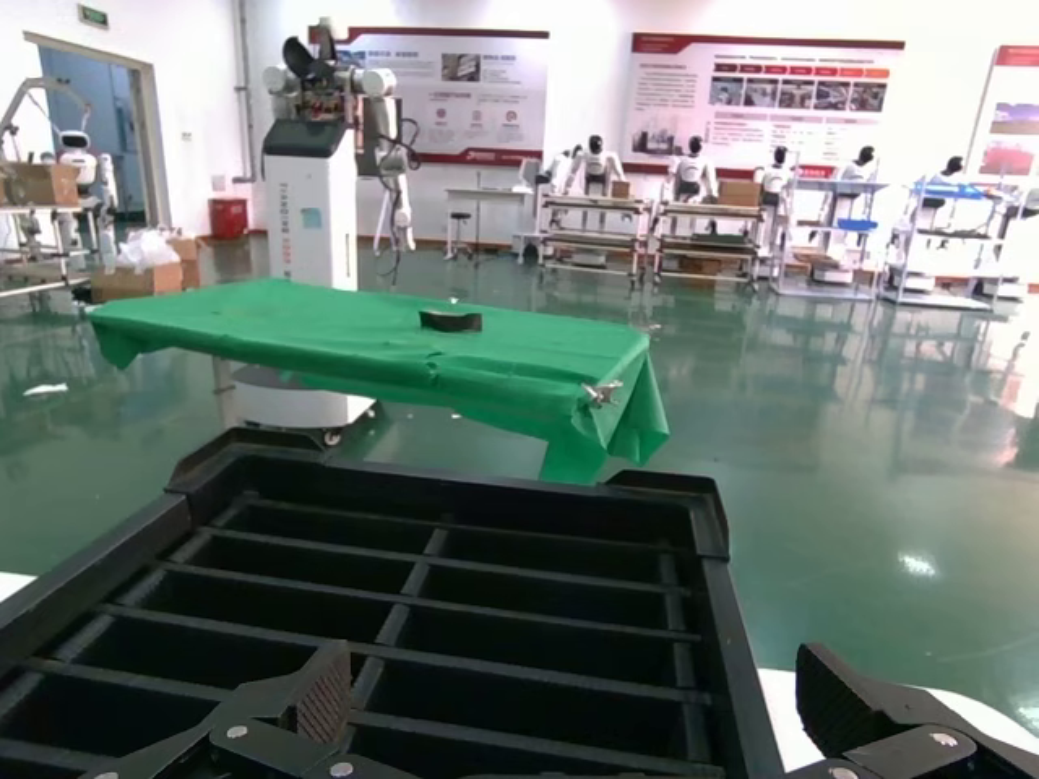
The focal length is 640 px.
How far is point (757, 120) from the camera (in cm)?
641.7
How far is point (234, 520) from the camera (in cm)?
40.0
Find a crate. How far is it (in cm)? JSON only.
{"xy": [440, 570], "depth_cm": 36.1}
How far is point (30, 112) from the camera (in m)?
4.872
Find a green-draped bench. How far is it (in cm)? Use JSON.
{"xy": [390, 349], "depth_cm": 120.4}
